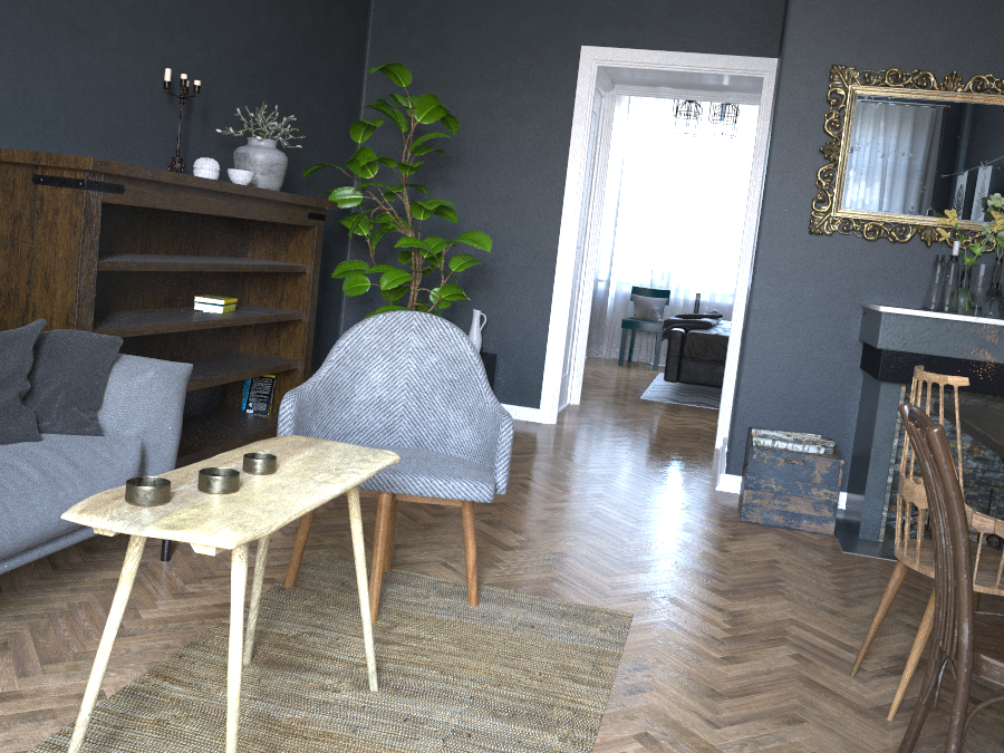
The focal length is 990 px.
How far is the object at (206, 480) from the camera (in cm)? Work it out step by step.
Edges: (125, 497), (276, 465)
Real span ≈ 27.9 cm
Apparent span = √((276 − 125)² + (497 − 465)²) = 154 px
Depth = focal length × real span / apparent span = 990 × 27.9 / 154 = 179.4 cm
